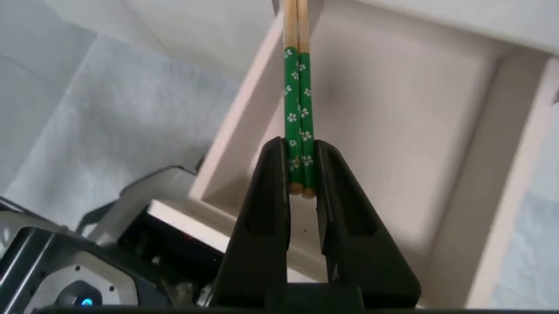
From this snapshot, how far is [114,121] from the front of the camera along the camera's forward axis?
3.305 ft

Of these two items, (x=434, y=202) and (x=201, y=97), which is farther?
(x=201, y=97)

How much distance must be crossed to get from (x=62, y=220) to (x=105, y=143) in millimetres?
298

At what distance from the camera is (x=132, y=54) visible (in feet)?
3.43

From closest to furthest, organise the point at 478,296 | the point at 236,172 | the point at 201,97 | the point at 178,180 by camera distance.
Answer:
the point at 478,296 < the point at 236,172 < the point at 178,180 < the point at 201,97

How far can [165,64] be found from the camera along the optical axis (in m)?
1.01

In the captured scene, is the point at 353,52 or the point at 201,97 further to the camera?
the point at 201,97

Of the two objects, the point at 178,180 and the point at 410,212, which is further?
the point at 178,180

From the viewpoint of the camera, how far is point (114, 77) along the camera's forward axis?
1041mm

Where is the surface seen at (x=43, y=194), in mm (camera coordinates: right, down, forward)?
(-828, 131, 1013)

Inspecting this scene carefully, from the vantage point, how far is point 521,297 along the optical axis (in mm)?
737

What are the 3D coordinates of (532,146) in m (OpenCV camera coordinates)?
(0.300, -0.013, 0.341)

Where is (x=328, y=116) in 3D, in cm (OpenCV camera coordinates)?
(8.9, -7.2, 51.3)

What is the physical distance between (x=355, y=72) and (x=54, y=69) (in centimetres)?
104.0

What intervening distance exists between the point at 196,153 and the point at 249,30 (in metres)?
0.50

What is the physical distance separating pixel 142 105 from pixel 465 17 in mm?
959

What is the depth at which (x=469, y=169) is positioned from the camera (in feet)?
1.43

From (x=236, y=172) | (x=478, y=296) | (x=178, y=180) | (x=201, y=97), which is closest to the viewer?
(x=478, y=296)

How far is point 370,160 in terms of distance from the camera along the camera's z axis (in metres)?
0.49

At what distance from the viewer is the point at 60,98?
105.6 centimetres

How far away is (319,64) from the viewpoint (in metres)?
0.53

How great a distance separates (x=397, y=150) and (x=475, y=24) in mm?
214

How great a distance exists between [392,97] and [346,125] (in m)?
0.09
